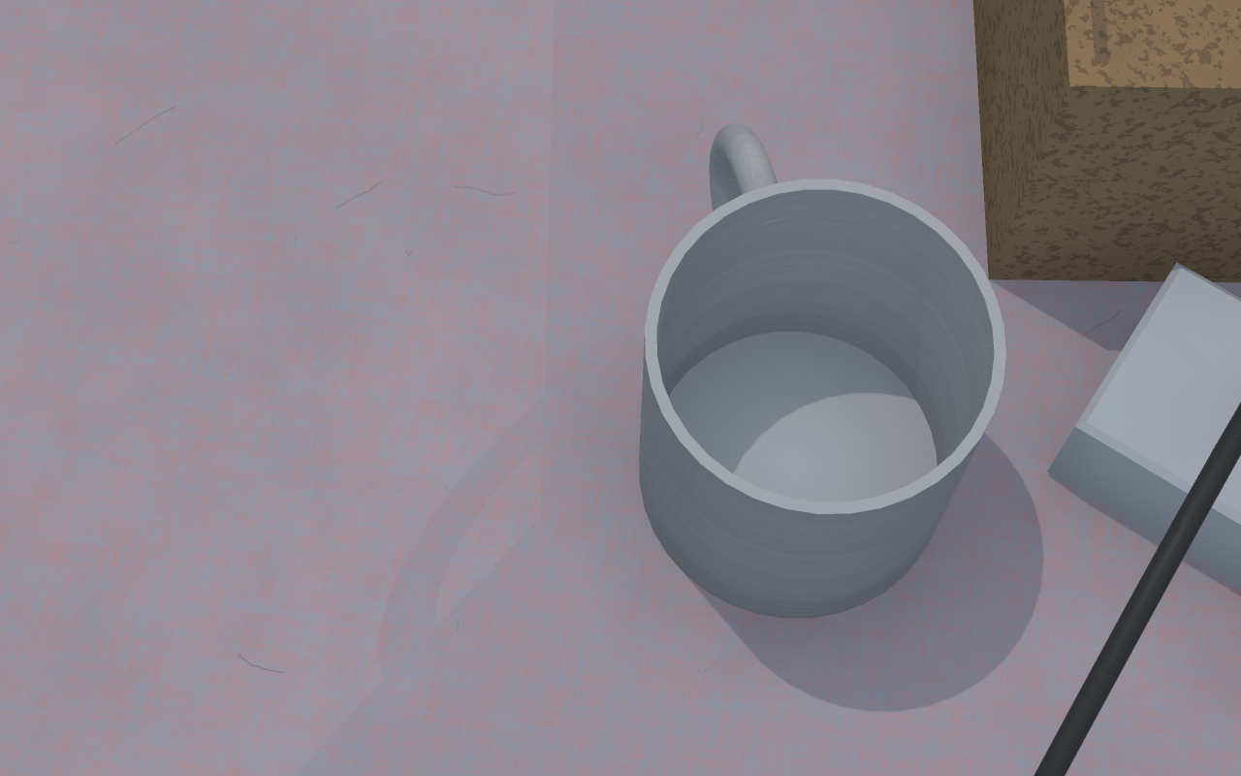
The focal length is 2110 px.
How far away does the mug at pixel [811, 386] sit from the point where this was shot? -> 0.622 m
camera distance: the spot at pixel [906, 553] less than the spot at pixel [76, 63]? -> yes
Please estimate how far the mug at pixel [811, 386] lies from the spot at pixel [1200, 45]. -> 0.172 m
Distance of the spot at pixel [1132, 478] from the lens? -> 0.585 m
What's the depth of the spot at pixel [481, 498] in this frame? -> 0.614 m
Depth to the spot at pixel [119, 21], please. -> 0.669 m
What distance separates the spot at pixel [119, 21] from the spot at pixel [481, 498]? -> 0.198 m
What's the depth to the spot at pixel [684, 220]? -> 0.646 m
